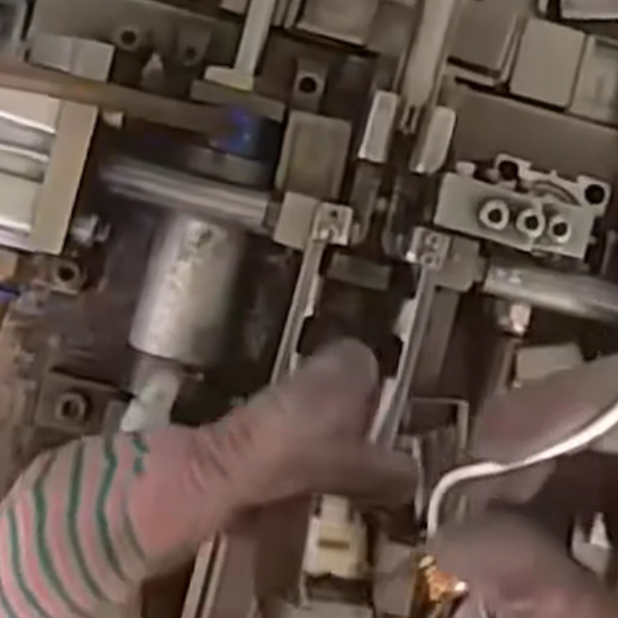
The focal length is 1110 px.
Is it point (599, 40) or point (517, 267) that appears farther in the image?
point (599, 40)

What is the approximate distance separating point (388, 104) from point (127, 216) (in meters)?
0.13

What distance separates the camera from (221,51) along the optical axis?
42.3 cm

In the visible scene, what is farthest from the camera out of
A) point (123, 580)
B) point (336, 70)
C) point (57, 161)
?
point (336, 70)

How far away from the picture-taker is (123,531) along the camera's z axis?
27.8 centimetres

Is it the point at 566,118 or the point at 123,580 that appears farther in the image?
the point at 566,118

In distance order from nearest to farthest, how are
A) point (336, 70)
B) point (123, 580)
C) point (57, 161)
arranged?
1. point (123, 580)
2. point (57, 161)
3. point (336, 70)

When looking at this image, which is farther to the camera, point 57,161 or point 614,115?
point 614,115

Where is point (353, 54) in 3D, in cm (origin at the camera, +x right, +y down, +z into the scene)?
(1.8, -10.1, 43.2)

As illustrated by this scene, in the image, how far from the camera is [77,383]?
1.460 feet

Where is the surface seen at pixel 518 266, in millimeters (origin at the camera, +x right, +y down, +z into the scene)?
(75, -16, 396)

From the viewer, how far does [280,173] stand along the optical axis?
0.42 m

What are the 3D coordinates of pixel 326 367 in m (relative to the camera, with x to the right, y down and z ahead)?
(0.004, 0.014, 0.277)

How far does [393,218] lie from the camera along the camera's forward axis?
404 millimetres

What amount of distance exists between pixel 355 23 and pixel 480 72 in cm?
5.5

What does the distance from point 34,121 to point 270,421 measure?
0.15 m

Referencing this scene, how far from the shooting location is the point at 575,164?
1.479 ft

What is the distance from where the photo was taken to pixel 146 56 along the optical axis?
0.44m

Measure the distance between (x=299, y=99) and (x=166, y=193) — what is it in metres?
0.07

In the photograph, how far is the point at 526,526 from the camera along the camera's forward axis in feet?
0.90

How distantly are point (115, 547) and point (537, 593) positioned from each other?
10.2 cm

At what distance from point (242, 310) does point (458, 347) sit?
0.09 metres

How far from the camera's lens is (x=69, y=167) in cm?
36.4
